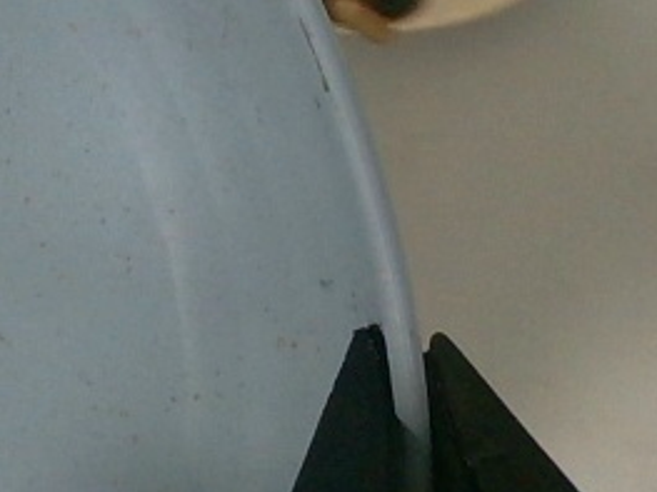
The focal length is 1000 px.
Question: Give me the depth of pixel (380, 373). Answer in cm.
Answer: 9.1 cm

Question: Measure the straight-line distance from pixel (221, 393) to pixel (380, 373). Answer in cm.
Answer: 3.4 cm

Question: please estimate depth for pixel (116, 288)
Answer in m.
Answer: 0.123 m

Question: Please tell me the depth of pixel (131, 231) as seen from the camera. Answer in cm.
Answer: 12.1 cm

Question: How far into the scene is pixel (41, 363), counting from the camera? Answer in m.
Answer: 0.128 m

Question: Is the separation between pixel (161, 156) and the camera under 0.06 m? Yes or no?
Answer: no

